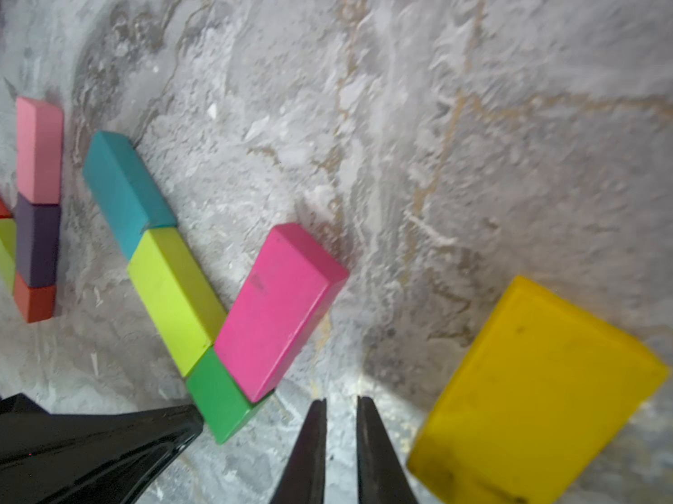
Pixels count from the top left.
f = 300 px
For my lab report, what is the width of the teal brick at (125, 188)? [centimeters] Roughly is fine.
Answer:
about 3 centimeters
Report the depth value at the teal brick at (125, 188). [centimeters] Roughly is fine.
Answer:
about 15 centimeters
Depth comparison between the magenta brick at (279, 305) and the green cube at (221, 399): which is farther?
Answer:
the green cube
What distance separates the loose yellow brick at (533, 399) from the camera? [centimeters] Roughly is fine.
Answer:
about 7 centimeters
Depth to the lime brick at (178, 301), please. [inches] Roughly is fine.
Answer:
about 5 inches
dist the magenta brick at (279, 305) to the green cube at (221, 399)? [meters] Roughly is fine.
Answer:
about 0.05 meters
